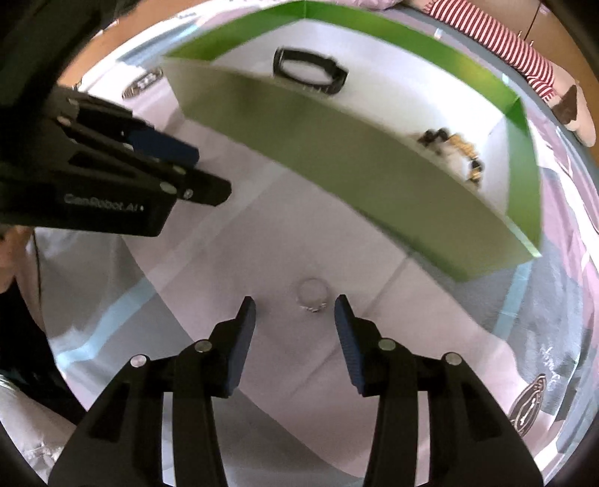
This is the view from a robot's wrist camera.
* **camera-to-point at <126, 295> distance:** 12.6 centimetres
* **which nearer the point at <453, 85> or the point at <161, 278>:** the point at <161, 278>
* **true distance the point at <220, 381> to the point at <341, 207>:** 12.1 centimetres
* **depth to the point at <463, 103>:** 16.9 centimetres
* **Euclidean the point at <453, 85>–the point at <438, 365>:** 26.4 centimetres
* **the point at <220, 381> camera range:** 5.9 centimetres
